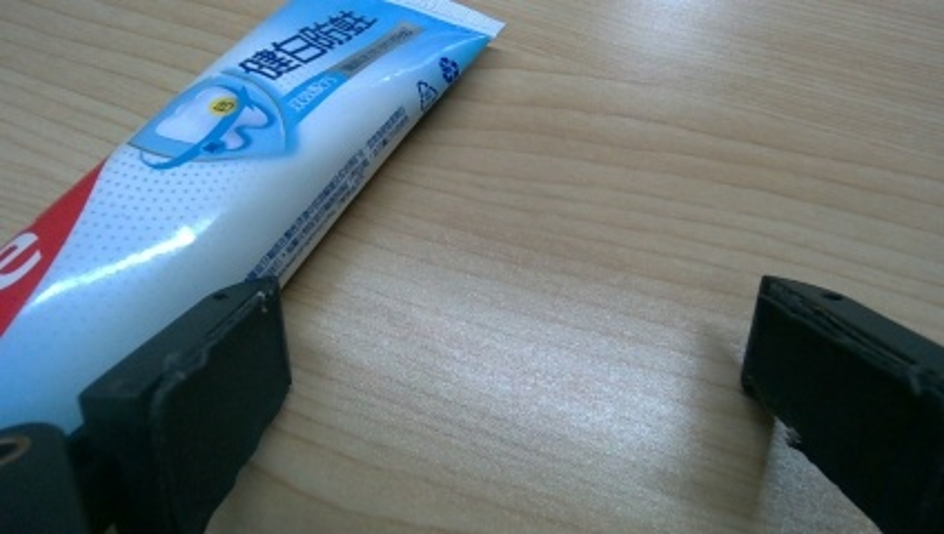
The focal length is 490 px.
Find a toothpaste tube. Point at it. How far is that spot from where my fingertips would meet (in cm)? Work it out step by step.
Where the fingertips would meet: at (509, 294), depth ≈ 11.2 cm
Toothpaste tube: at (208, 205), depth ≈ 8.6 cm
Ahead = object depth − fingertip depth = 8.6 − 11.2 = -2.6 cm
Right of the fingertips ≈ -5.6 cm
Down from the fingertips ≈ -1.7 cm
Distance = √(ahead² + right² + down²) = √((-2.6)² + (-5.6)² + (-1.7)²) = 6.4 cm
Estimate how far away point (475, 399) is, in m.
0.10
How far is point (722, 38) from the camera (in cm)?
14.4
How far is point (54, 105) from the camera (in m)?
0.14
